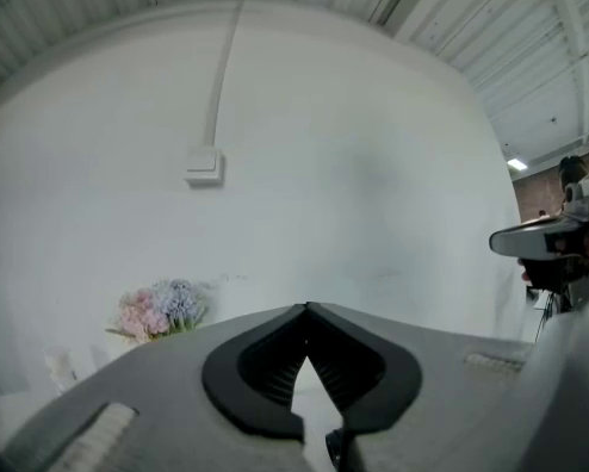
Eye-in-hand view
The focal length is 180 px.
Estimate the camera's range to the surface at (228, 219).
17.2 in.
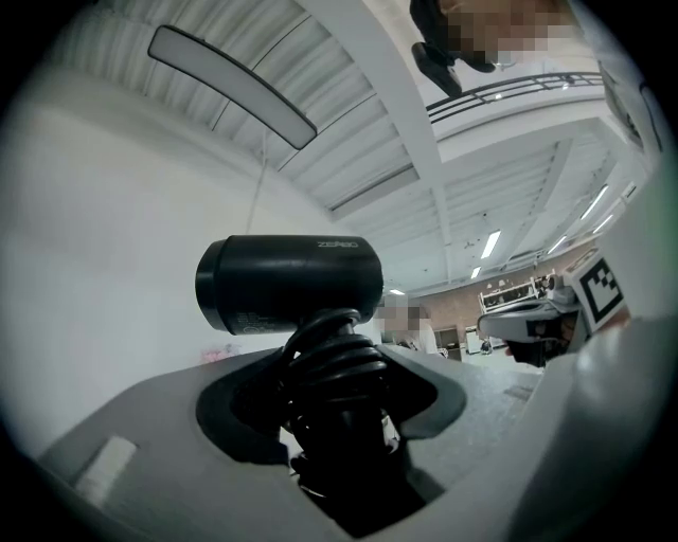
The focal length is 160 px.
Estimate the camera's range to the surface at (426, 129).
35.6 in.
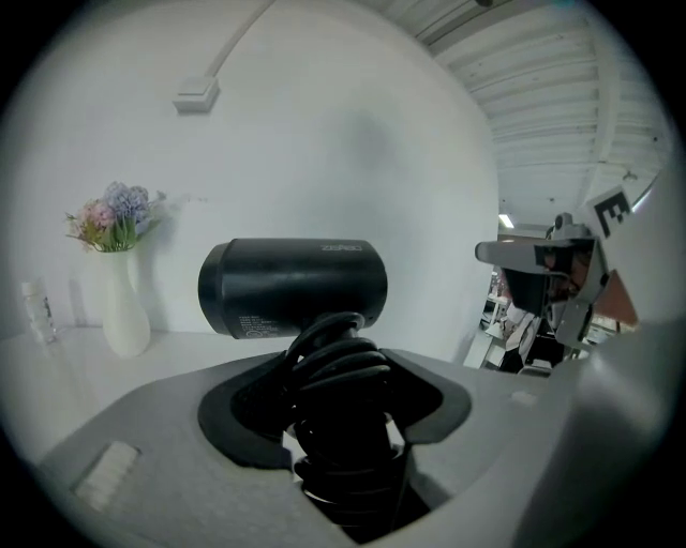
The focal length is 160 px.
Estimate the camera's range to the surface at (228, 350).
12.9 in.
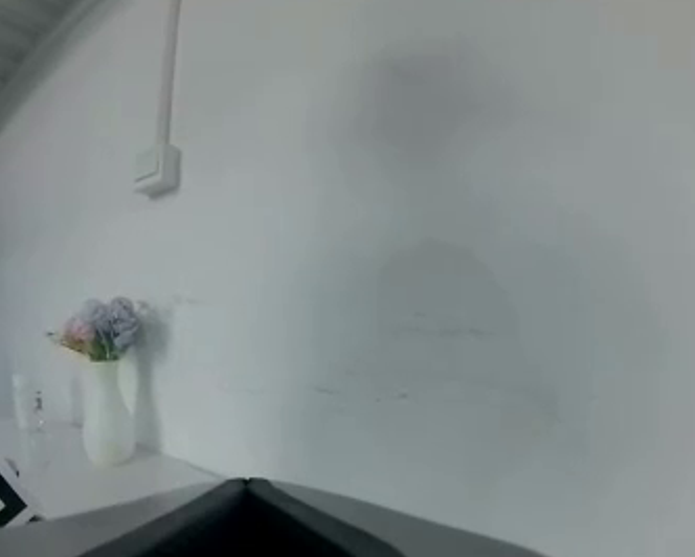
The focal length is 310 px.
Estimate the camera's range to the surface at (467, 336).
15.9 in.
